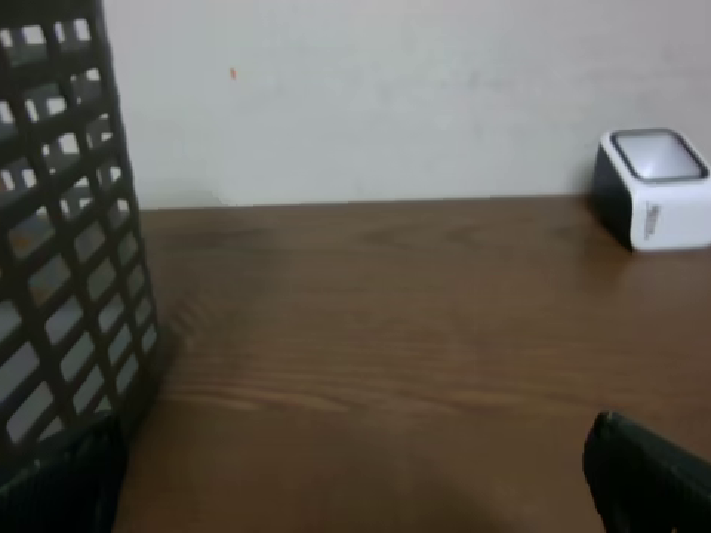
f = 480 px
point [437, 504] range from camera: 10.2 in
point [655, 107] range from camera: 21.1 in
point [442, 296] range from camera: 16.8 in
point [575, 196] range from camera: 23.1 in
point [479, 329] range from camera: 15.1 in
